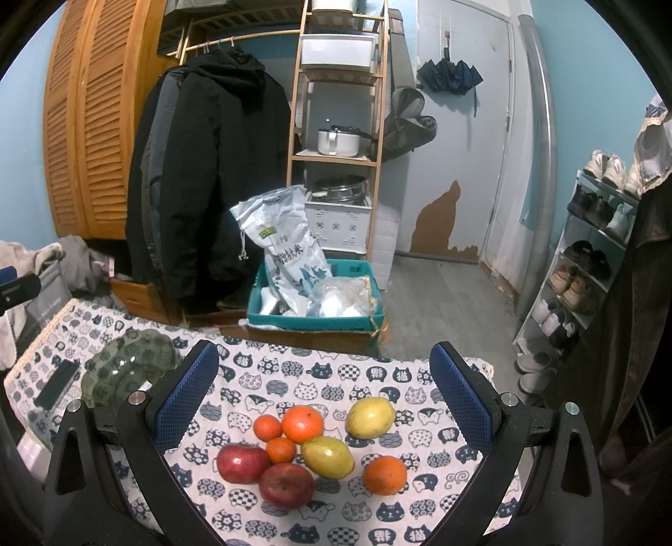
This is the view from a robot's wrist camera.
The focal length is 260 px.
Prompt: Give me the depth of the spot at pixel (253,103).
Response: 720 mm.

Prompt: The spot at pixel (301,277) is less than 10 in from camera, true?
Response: No

